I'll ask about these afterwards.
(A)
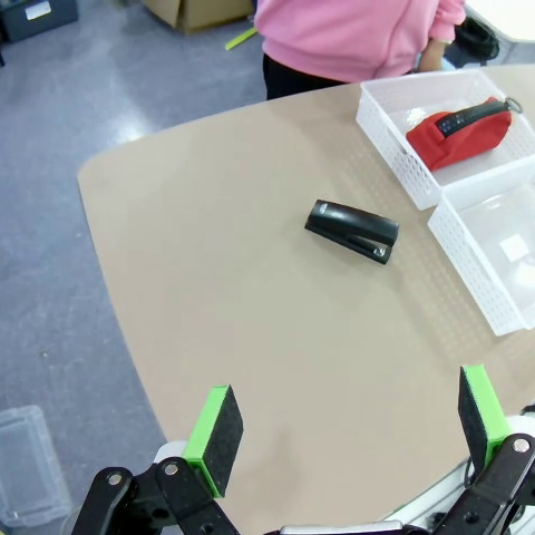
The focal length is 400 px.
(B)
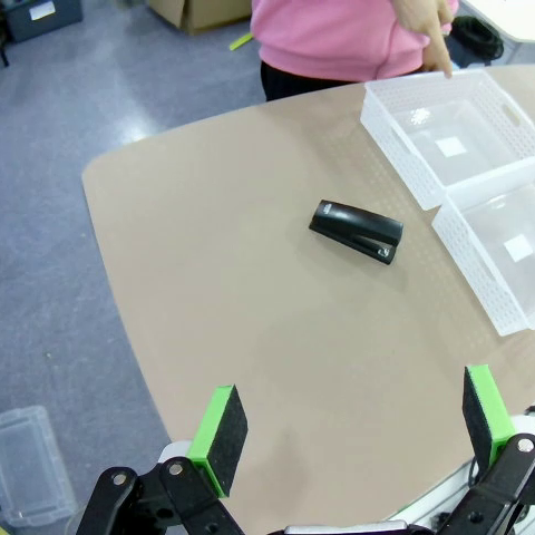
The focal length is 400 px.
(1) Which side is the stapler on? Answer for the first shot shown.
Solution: right
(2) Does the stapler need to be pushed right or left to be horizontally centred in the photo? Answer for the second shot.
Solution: left
